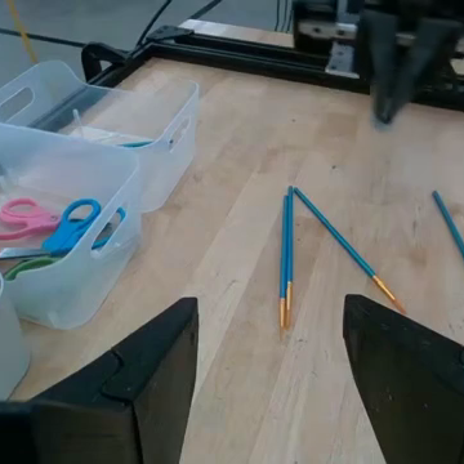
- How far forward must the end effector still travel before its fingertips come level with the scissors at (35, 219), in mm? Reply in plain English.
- Looks like 274 mm.
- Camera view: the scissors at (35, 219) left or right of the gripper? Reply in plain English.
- Left!
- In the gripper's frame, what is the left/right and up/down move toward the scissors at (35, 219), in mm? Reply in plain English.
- Go 192 mm left and 63 mm down.
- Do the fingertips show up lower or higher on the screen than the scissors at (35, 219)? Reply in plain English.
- The fingertips are lower in the shot.
